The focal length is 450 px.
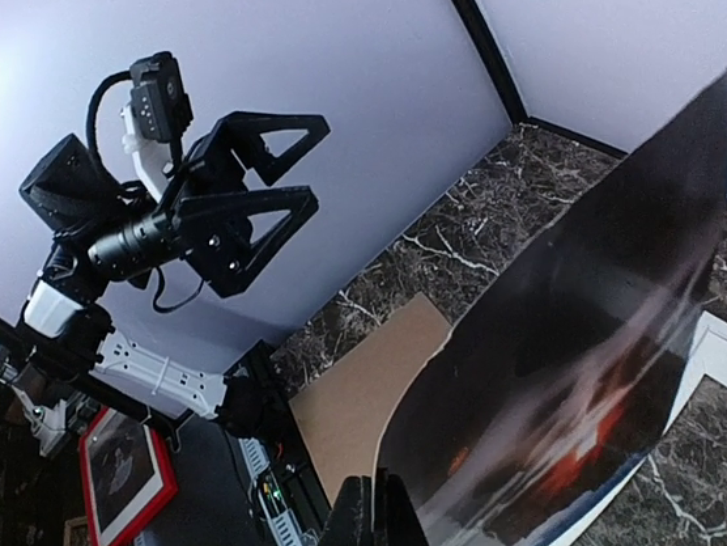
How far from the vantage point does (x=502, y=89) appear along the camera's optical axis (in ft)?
2.757

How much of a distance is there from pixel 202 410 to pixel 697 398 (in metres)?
0.659

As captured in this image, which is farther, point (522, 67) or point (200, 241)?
point (522, 67)

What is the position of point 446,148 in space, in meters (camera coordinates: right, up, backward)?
(0.167, 0.250, -0.869)

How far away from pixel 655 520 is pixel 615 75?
0.610m

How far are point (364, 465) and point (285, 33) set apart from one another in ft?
2.185

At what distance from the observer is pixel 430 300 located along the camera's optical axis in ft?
2.374

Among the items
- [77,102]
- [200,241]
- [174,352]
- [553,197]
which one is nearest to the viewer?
[200,241]

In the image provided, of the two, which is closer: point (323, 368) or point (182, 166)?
point (182, 166)

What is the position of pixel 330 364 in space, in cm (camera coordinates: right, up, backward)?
(-5.8, -15.8, -76.2)

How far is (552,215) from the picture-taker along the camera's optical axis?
682mm

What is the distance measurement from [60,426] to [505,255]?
1.364 m

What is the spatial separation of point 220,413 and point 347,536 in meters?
0.602

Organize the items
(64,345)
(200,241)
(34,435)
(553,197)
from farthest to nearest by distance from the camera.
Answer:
(34,435) → (553,197) → (64,345) → (200,241)

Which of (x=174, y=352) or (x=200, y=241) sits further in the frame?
(x=174, y=352)

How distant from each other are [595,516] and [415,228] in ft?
1.924

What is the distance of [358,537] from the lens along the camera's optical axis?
68 millimetres

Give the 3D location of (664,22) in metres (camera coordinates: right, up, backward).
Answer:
(0.375, 0.310, -0.409)

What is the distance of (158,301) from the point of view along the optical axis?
76.3 centimetres

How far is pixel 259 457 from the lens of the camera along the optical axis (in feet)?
2.357

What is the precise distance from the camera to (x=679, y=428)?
0.404 meters

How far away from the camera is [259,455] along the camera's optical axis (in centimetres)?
72.3

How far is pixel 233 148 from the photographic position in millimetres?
330
